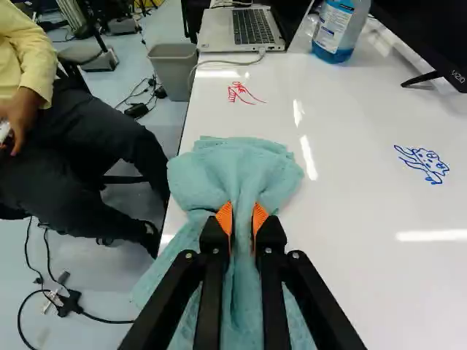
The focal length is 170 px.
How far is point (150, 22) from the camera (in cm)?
277.2
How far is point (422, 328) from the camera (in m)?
0.153
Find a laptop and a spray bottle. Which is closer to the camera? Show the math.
Laptop: pixel (244, 30), depth ~ 48.5 cm
Spray bottle: pixel (337, 30), depth ~ 36.0 cm
Compare the depths: 36.0 < 48.5
Closer to the camera: spray bottle
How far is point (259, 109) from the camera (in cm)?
32.0
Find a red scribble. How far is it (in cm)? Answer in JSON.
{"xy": [242, 89], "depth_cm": 35.6}
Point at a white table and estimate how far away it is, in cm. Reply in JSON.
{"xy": [336, 255], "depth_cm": 18.8}
